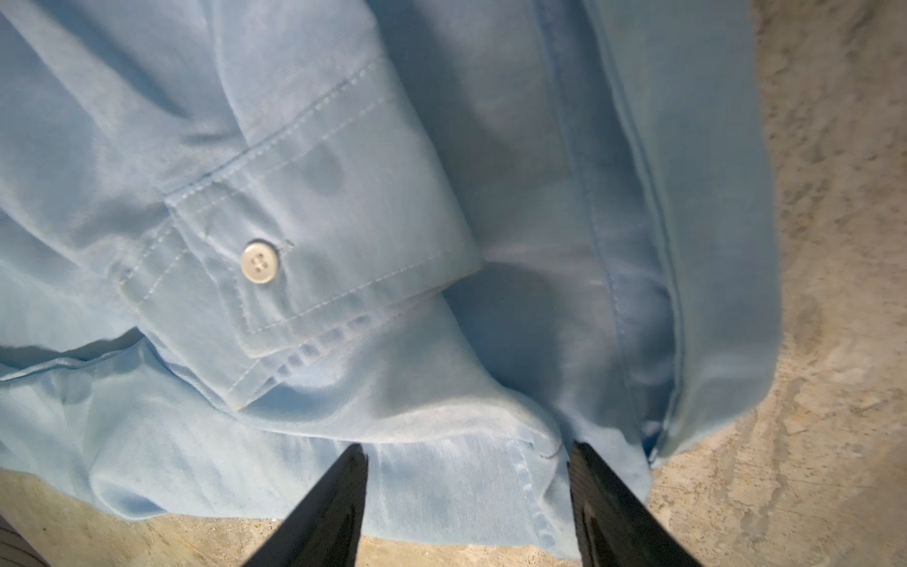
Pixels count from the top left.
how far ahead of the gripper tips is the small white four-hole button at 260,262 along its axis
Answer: Close to 2.5 cm.
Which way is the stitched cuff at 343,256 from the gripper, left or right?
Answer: That's left.
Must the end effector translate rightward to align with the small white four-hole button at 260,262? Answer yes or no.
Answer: No
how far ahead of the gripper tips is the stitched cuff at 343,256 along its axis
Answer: 2.3 cm more.
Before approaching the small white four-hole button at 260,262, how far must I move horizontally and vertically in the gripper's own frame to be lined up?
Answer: The gripper should go 5.9 cm left and 4.9 cm up.
